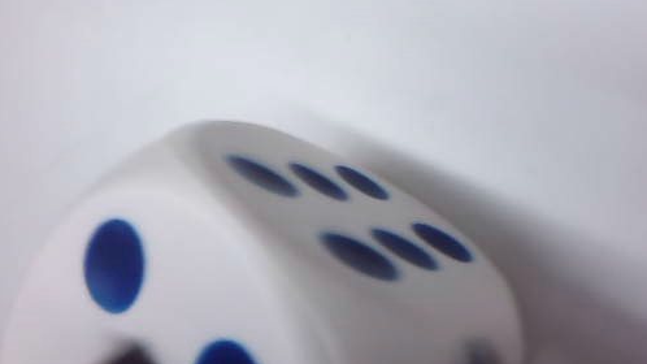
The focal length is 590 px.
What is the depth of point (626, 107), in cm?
15.0
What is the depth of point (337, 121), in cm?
19.2
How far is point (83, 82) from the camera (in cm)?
25.8
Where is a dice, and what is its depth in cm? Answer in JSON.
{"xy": [260, 290], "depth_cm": 8.8}
